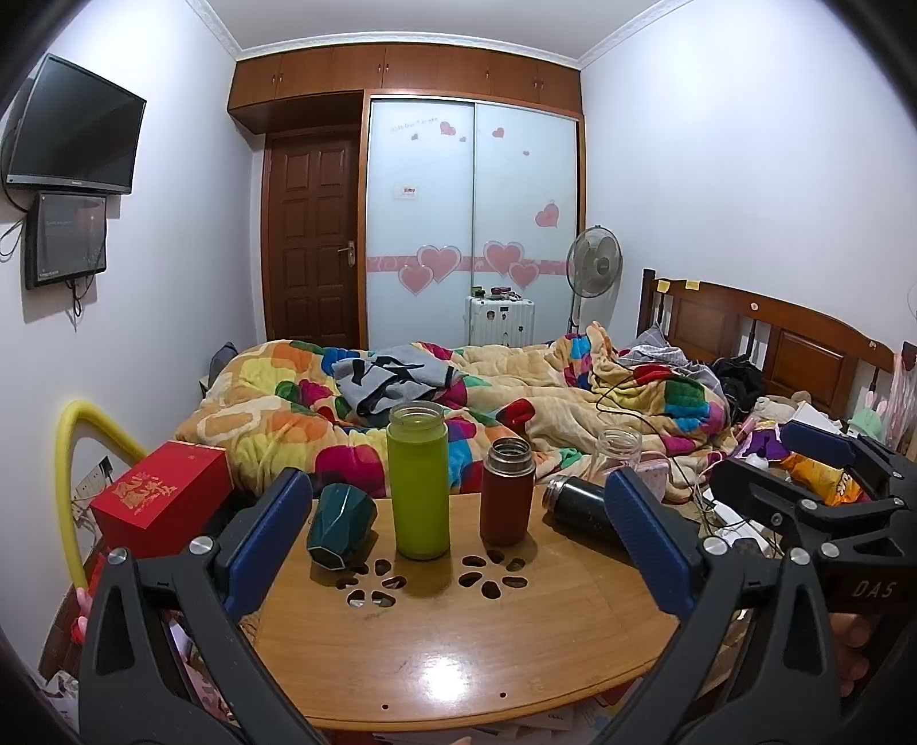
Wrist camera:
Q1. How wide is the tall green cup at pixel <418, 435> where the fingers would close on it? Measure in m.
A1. 0.060 m.

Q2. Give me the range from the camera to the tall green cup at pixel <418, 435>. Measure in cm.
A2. 32.5 cm.

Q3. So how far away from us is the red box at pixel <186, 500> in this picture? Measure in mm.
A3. 411 mm.

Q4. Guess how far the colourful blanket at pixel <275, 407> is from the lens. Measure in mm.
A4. 732 mm.

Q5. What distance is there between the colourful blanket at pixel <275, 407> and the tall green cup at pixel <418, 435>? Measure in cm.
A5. 56.1 cm.

